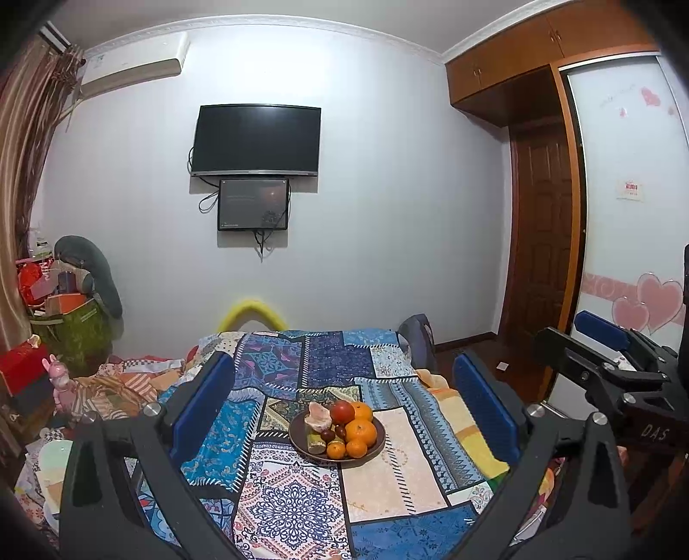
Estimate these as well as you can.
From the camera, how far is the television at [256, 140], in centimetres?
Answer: The depth is 127.1 cm.
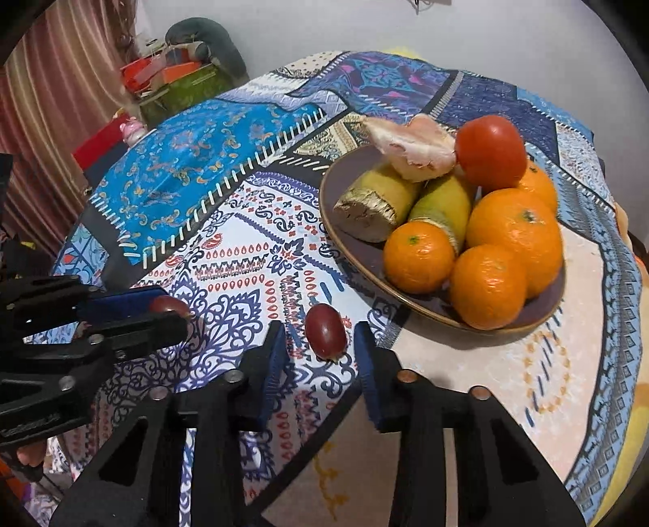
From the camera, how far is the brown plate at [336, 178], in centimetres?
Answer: The depth is 16.7 cm.
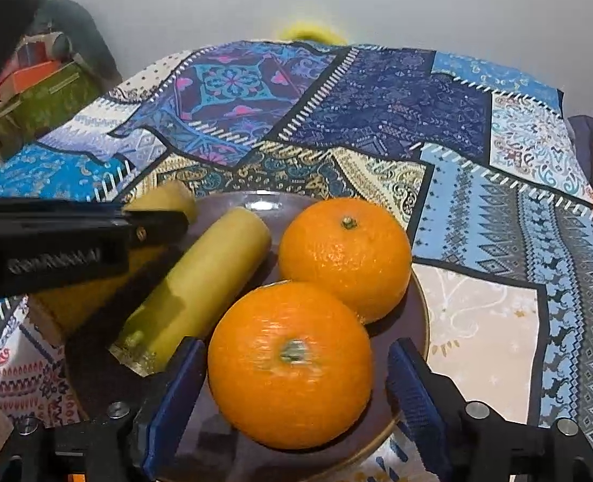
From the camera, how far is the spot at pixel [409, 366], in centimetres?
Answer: The depth is 8.9 cm.
